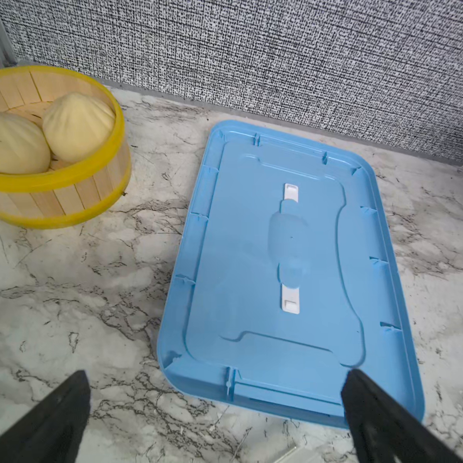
Prompt: As seen in the frame, on which horizontal side of the fingertips is the blue lid?
Response: Right

Prompt: To bring the blue lid to the yellow steamer basket at (56, 198), is the motion to the right or to the left in the image?
Response: Left

Prompt: Image question: is the blue lid up or down from the yellow steamer basket at (56, 198)?
Response: Down

